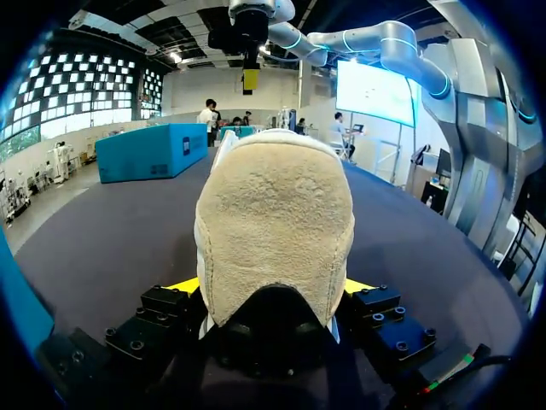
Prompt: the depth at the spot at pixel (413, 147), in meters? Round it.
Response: 2.32

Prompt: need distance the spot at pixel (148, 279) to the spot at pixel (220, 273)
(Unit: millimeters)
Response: 117

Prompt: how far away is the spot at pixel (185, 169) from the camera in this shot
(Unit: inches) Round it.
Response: 19

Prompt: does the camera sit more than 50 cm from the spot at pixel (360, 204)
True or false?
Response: False.

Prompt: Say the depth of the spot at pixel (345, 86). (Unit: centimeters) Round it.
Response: 155

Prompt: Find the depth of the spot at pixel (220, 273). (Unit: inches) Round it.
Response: 3

